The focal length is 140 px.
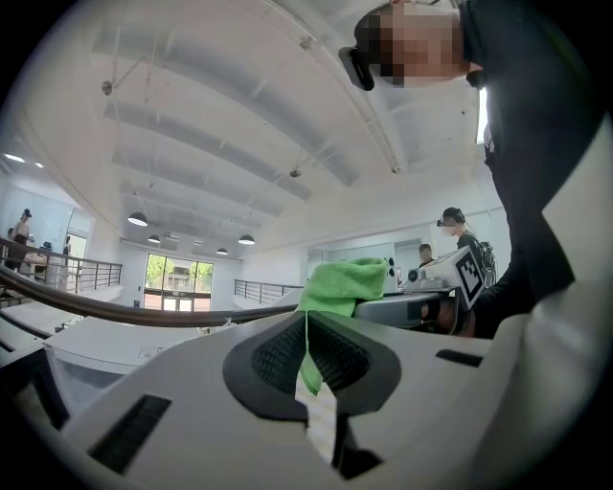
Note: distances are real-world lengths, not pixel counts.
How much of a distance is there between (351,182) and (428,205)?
1.89 meters

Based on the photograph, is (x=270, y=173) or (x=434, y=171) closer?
(x=434, y=171)

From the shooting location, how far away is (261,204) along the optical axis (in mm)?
4483

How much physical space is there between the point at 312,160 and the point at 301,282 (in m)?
3.55

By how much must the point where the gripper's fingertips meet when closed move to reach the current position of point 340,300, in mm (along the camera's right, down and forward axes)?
(24, 0, 18)

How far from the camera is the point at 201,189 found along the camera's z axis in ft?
11.06

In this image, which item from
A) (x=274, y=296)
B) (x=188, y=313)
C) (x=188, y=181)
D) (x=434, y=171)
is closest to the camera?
(x=188, y=313)

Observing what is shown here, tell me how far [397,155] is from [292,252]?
12.924ft

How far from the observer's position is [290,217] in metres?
4.76

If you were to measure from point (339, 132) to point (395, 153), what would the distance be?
1.14 m

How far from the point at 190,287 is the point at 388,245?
7.66 meters

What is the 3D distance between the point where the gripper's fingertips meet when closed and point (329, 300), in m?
0.02

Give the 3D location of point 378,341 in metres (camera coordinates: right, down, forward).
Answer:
(0.037, 0.050, 0.060)

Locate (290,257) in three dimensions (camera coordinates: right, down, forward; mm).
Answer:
(-516, 514, 4859)

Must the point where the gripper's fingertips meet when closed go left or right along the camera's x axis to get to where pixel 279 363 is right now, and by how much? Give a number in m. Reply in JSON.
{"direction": "left", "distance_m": 0.024}

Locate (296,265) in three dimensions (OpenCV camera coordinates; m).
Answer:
(-0.310, 0.744, 4.668)

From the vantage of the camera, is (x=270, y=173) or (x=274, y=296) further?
(x=274, y=296)

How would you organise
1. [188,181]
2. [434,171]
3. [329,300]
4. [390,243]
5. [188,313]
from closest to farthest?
[329,300], [188,313], [434,171], [188,181], [390,243]

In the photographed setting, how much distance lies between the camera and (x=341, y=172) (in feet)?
10.49

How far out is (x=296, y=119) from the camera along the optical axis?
2.01 m

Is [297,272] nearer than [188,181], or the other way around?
[188,181]

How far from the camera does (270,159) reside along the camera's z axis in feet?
9.68

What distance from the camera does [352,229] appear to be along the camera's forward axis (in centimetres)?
331.0

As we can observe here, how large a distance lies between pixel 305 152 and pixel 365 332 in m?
3.25

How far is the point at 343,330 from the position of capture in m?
0.08

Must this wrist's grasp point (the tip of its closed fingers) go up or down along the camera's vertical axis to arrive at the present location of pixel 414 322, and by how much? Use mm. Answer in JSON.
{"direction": "down", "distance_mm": 30}

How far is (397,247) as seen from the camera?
4.29 m
